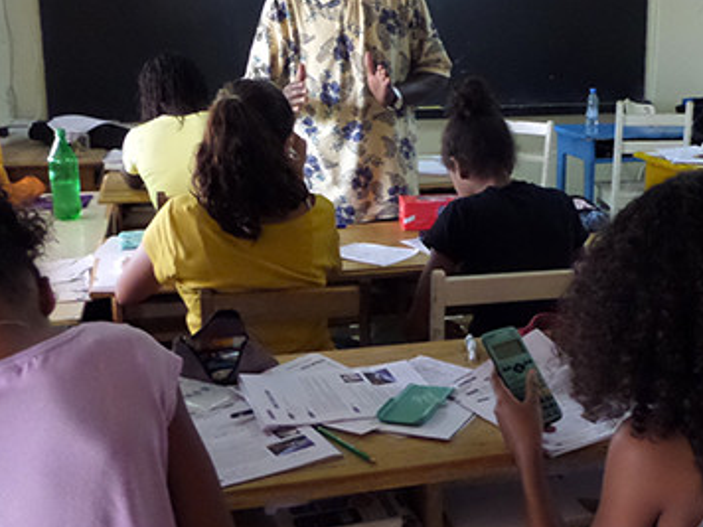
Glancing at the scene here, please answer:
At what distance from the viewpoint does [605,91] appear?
6079 millimetres

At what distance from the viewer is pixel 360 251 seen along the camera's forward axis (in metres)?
2.97

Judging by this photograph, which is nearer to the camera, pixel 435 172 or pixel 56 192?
pixel 56 192

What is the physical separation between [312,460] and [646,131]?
14.7 ft

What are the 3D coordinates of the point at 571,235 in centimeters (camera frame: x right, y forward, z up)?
(56, 255, 7)

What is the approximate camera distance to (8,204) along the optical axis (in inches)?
51.1

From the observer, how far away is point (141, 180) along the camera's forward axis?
3821 mm

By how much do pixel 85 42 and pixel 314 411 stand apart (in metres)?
4.14

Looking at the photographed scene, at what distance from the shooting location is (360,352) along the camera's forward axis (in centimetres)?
204

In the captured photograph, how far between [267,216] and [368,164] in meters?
1.22

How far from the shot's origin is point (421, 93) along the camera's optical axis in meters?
3.44

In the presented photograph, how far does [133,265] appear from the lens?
2.44 metres

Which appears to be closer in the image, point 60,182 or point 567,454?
point 567,454

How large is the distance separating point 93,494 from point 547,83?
5238 millimetres

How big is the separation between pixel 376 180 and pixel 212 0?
92.4 inches

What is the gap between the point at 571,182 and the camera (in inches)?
245

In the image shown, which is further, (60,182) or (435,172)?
(435,172)

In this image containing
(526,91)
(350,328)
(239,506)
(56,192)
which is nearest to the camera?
(239,506)

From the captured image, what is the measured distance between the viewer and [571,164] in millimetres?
6263

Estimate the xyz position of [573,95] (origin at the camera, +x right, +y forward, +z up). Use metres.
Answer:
(1.33, 6.05, 1.01)

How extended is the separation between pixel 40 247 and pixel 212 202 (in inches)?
39.0

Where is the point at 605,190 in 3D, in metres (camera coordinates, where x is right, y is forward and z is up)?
(1.57, 6.24, 0.46)

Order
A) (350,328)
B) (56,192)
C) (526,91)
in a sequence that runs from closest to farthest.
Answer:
1. (56,192)
2. (350,328)
3. (526,91)
